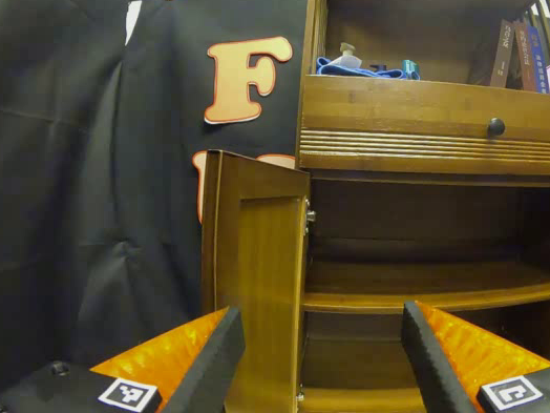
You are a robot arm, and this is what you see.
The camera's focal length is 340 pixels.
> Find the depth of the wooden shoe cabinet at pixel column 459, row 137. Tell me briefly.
About 41 cm.
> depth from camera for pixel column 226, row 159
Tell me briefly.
Maybe 21 cm.
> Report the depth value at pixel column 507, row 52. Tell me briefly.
Depth: 56 cm.
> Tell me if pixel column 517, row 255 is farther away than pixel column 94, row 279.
no
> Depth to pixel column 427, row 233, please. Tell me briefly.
I'd estimate 81 cm.
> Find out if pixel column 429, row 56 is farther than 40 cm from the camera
yes
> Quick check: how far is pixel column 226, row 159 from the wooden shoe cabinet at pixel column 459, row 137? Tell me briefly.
They're about 36 cm apart.
